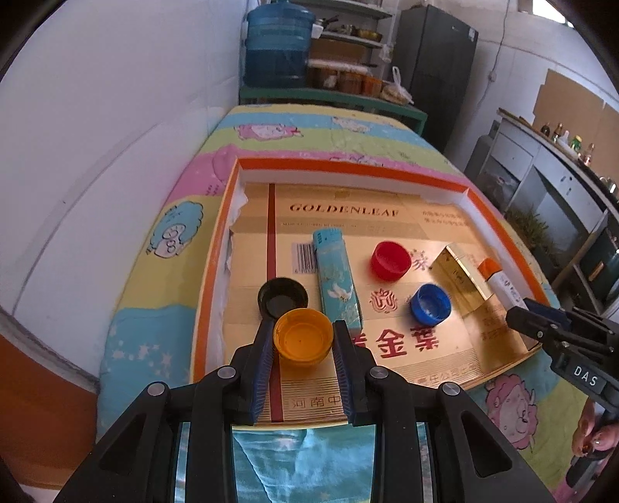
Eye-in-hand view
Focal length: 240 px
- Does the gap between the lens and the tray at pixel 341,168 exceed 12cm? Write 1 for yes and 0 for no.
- 1
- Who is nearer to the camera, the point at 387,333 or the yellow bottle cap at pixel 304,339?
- the yellow bottle cap at pixel 304,339
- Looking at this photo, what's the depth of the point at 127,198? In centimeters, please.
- 15.3cm
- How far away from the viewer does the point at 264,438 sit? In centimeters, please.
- 9.9cm
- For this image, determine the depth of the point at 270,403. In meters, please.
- 0.112m
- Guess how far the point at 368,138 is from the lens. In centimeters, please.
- 40.6cm
